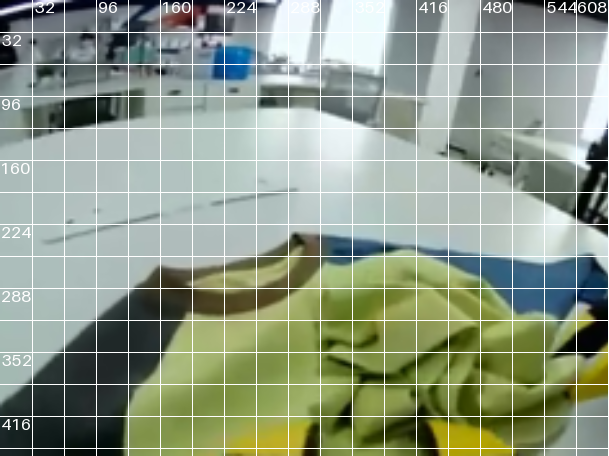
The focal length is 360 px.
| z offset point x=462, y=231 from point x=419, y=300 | 232 mm |
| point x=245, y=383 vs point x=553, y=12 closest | point x=245, y=383 |
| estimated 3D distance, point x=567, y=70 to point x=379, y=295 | 5104 mm |
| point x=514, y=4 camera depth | 3738 mm |
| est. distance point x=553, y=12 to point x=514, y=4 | 603 mm |
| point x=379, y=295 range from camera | 169 mm |
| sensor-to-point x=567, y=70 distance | 3412 mm |
